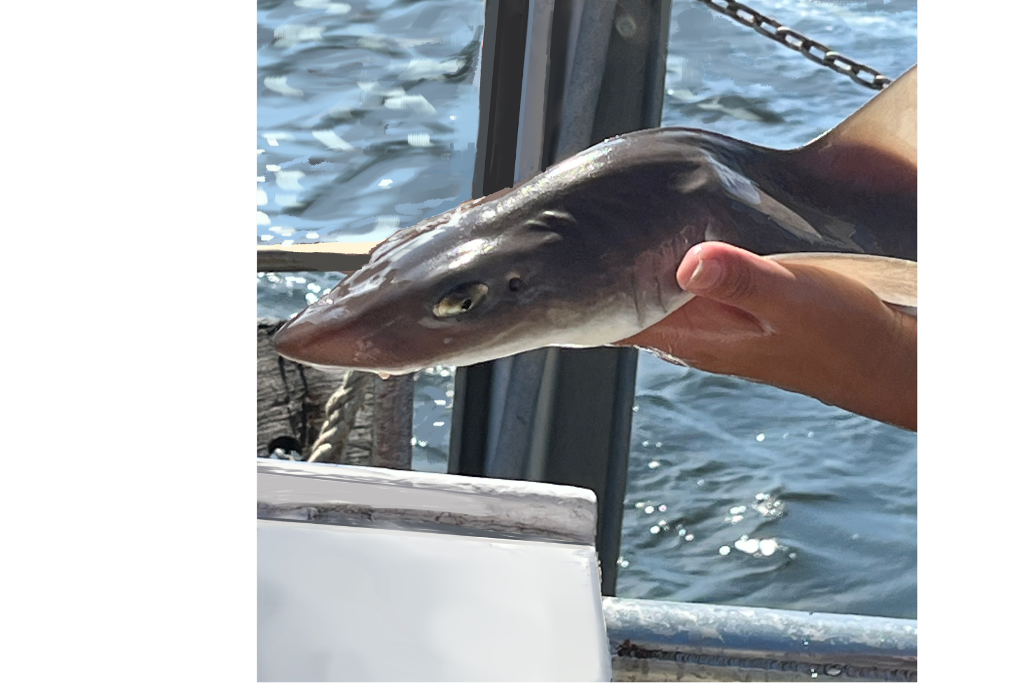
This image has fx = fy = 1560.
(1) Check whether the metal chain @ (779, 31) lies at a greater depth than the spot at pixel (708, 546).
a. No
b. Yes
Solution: a
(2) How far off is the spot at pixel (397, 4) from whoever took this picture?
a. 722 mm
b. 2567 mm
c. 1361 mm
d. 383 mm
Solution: c
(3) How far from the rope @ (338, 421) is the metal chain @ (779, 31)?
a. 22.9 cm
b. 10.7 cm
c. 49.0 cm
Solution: c
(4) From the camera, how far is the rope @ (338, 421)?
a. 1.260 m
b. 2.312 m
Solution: a
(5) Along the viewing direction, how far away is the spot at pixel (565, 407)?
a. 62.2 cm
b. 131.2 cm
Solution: b
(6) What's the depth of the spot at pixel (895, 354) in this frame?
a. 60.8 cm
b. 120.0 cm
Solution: b
